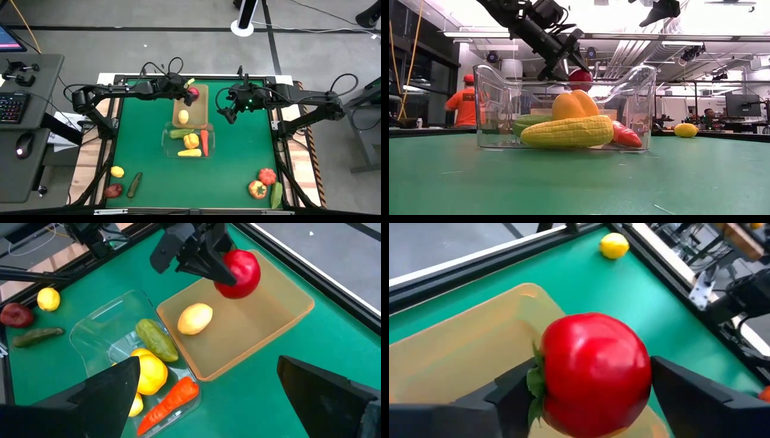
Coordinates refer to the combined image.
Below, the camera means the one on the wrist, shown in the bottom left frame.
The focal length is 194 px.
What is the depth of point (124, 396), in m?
0.087
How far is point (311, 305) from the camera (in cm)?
34.6
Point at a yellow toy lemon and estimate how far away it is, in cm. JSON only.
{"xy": [195, 319], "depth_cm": 39.3}
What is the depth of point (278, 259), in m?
0.476
